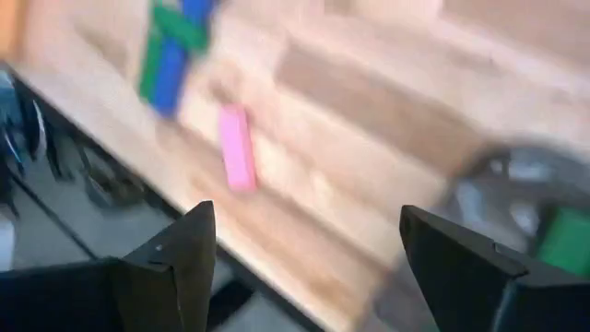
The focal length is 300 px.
grip width for the single pink block @ (238,147) (centimeters): 3.0
est. length of the single pink block @ (238,147) (centimeters): 8.3
d(the single pink block @ (238,147), the green block @ (563,242)) (centimeters): 25.9
